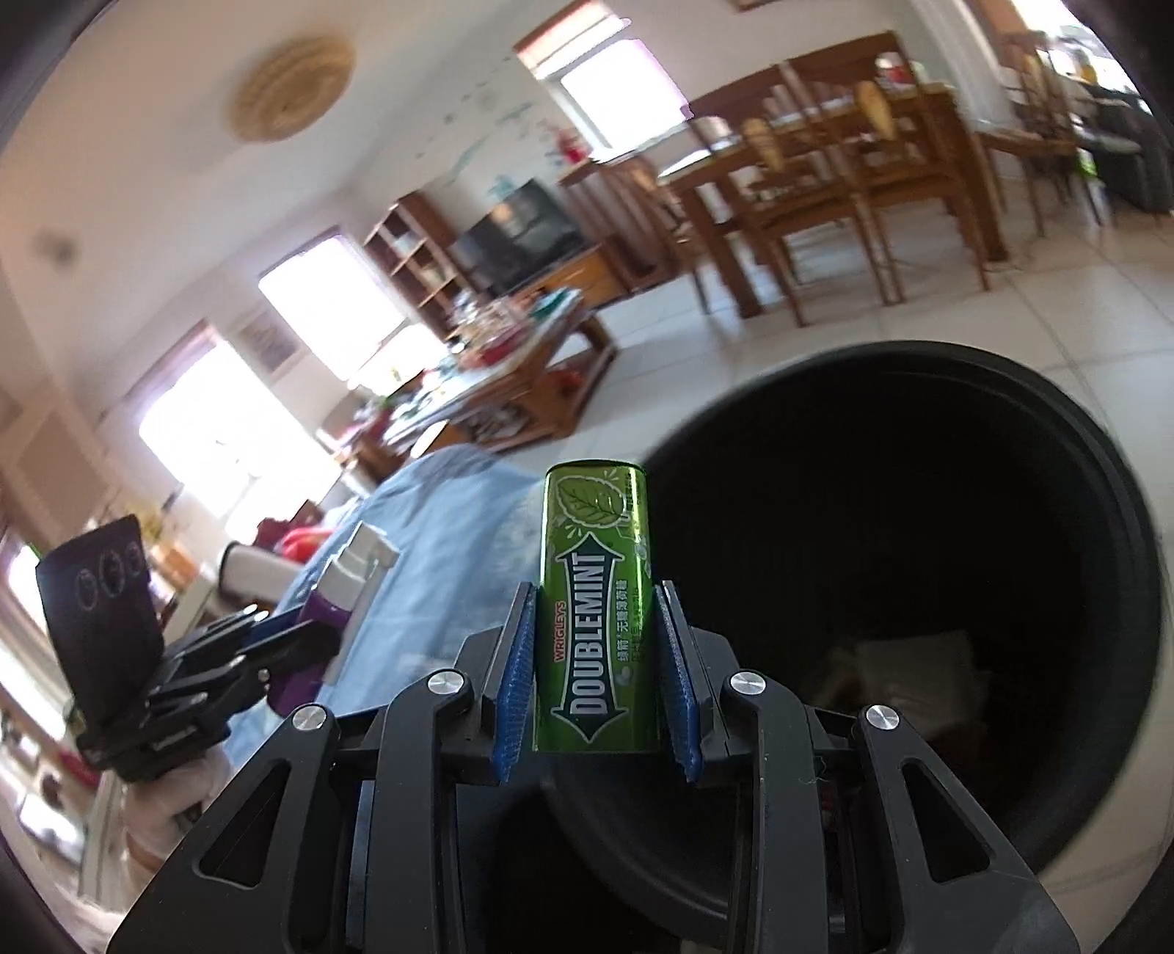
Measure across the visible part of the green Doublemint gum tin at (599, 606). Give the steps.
True size ≈ 3.0 cm
Edges: (537, 608), (653, 606)
Size in pixels = √((653 − 537)² + (608 − 606)²) = 116 px
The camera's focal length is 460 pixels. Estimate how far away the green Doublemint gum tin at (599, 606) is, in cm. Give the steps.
Depth = focal length × true size ÷ size in pixels = 460 × 3.0 ÷ 116 = 11.9 cm
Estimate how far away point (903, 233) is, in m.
1.644
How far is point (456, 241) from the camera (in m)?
3.603
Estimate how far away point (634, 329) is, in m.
2.687
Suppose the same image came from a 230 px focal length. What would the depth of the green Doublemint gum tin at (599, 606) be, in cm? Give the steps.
Depth = focal length × true size ÷ size in pixels = 230 × 3.0 ÷ 116 = 5.9 cm
